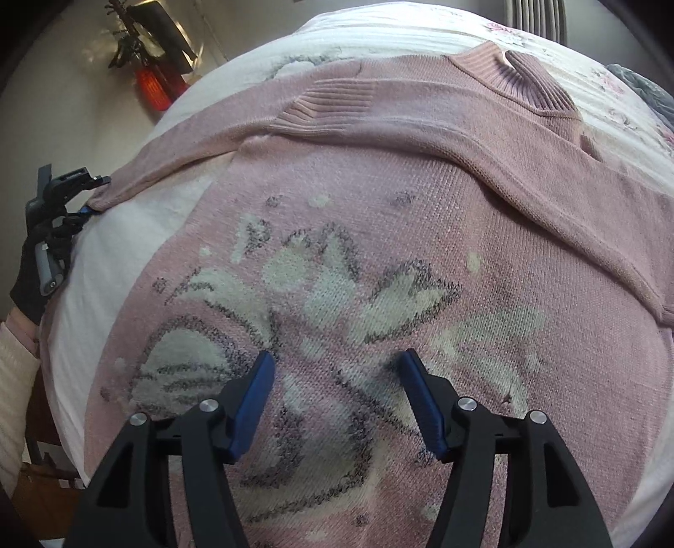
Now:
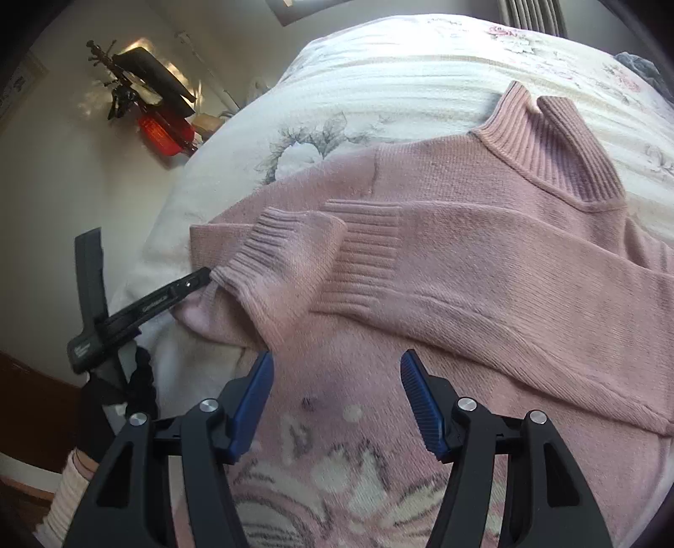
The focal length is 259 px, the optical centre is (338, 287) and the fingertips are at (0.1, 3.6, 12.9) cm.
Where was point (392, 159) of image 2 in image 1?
[375, 63]
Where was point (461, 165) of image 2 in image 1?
[430, 70]
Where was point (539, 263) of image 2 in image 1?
[494, 119]
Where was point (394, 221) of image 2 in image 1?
[371, 87]
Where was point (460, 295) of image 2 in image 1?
[423, 119]
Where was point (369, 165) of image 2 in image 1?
[355, 65]
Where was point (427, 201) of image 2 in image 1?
[399, 79]
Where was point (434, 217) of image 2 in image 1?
[404, 86]
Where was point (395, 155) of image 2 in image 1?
[378, 61]
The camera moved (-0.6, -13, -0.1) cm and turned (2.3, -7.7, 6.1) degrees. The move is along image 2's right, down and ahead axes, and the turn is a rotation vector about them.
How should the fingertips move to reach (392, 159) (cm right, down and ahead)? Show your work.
Match in image 1: (375, 63)
Lens distortion: too large to triangulate
Depth by eye ≈ 21.2 cm
Right of the camera ≈ 5.0 cm
Down from the camera ≈ -11.6 cm
From the fingertips = (right, down, depth) − fingertips = (5.0, -11.6, 21.2) − (0.1, 3.6, 12.9) = (4.9, -15.2, 8.3) cm
Would the fingertips close on that exact spot? no
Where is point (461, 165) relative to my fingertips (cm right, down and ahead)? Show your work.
Match in image 1: (430, 70)
Lens distortion: too large to triangulate
Depth by eye ≈ 18.6 cm
Right of the camera ≈ 10.5 cm
Down from the camera ≈ -10.4 cm
From the fingertips = (right, down, depth) − fingertips = (10.5, -10.4, 18.6) − (0.1, 3.6, 12.9) = (10.4, -14.0, 5.7) cm
Would the fingertips close on that exact spot? no
